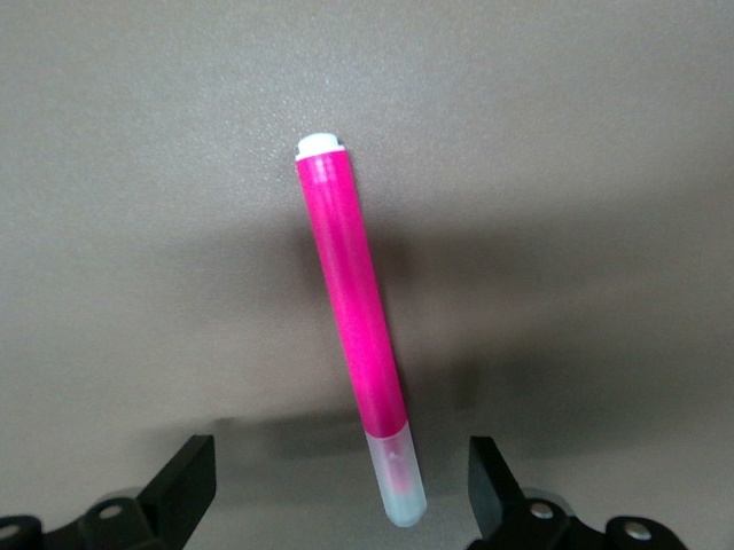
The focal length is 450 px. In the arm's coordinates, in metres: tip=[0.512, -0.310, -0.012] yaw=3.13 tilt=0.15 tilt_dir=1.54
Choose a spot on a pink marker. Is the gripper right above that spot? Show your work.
Pink marker: pixel (322, 160)
Going straight down, the gripper lands at: (342, 447)
Error right in the picture ≈ -0.001 m
Error up in the picture ≈ 0.102 m
Picture right, in the arm's axes = (cos(yaw), sin(yaw)) = (cos(3.13), sin(3.13)) = (-1.000, 0.012)
Picture up, in the arm's axes = (-sin(yaw), cos(yaw)) = (-0.012, -1.000)
Move = error right × picture right + error up × picture up = -0.001 × (-1.000, 0.012) + 0.102 × (-0.012, -1.000) = (0.000, -0.102) m
Goal = tip + move = (0.512, -0.310) + (0.000, -0.102) = (0.512, -0.412) m
Length of the move = √(0.000² + (-0.102)²) = 0.102 m
Lined up (within 0.02 m)? 0.102 ≥ 0.02, so no
